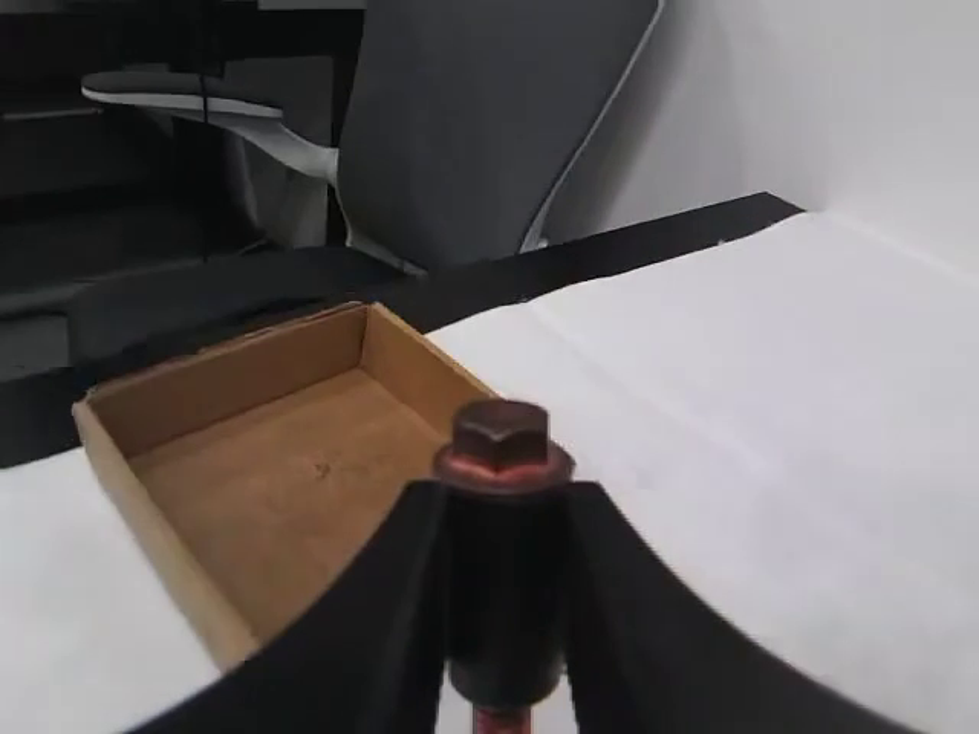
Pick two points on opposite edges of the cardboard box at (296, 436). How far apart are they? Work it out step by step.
True span ≈ 15.8 cm
Edges: (141, 542), (432, 344)
Span in the image = sqrt((432 - 141)^2 + (542 - 344)^2) = 352 px
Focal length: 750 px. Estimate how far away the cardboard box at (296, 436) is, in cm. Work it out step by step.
Distance = focal length * true span / span in the image = 750 * 15.8 / 352 = 33.7 cm
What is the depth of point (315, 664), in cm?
6.9
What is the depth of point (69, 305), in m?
0.979
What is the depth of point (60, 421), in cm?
36.0
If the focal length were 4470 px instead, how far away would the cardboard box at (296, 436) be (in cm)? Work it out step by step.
Distance = focal length * true span / span in the image = 4470 * 15.8 / 352 = 200.6 cm
